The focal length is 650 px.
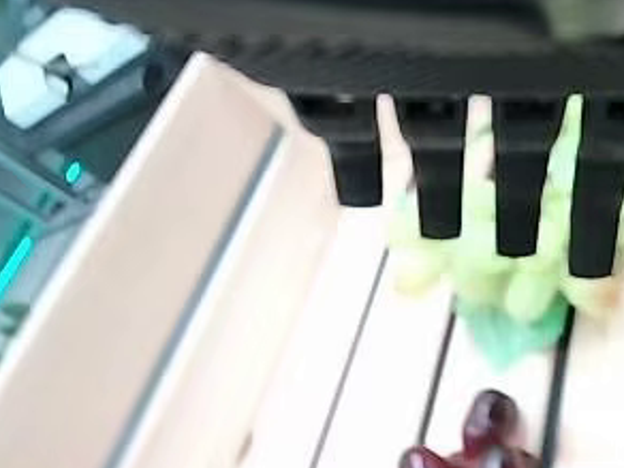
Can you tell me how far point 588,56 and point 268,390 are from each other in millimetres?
359

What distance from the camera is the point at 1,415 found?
33.5 centimetres

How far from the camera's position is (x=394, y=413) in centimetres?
32.1

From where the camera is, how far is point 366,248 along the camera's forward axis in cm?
41.6

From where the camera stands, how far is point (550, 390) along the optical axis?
0.849ft

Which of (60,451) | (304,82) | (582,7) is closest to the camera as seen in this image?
(582,7)

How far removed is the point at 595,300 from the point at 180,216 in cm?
24.5

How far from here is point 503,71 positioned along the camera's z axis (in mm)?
77

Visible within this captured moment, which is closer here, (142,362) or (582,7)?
(582,7)

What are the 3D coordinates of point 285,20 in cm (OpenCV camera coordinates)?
(-0.2, -2.0, 6.5)

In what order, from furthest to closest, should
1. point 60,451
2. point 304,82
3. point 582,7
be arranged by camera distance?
1. point 60,451
2. point 304,82
3. point 582,7

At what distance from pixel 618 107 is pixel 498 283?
0.612 feet

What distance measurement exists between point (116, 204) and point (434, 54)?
334 millimetres

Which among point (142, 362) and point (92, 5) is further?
point (142, 362)

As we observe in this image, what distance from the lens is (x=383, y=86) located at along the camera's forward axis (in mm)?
85

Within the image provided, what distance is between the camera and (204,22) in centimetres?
6.8

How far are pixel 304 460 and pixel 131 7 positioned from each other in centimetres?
31.6

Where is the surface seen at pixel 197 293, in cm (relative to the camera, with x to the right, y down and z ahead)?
(-6.3, 3.5, 40.3)

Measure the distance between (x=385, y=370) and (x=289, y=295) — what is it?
0.107 meters

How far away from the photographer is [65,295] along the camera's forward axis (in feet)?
1.190

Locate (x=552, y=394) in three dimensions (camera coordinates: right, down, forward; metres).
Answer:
(0.101, 0.067, 0.258)

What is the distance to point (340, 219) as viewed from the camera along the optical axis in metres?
0.458

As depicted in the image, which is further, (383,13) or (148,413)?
(148,413)
